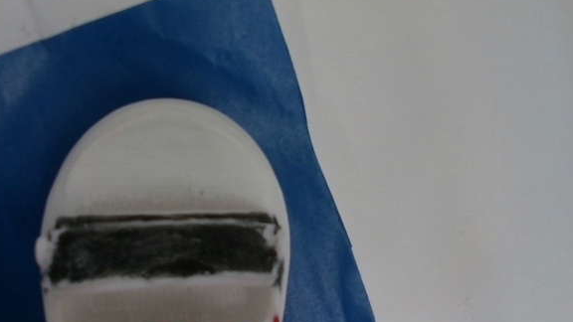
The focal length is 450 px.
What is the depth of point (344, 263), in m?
0.149
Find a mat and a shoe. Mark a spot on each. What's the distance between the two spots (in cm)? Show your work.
Mat: pixel (0, 135), depth: about 11.7 cm
Shoe: pixel (164, 165), depth: about 10.2 cm
Gap in the image plane: about 4.6 cm
Depth gap = 11.7 - 10.2 = 1.5 cm
Straight-line distance = sqrt(gap in the image plane^2 + depth gap^2) = sqrt(4.6^2 + 1.5^2) = 4.8 cm
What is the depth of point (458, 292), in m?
0.161
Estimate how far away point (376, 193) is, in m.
0.139
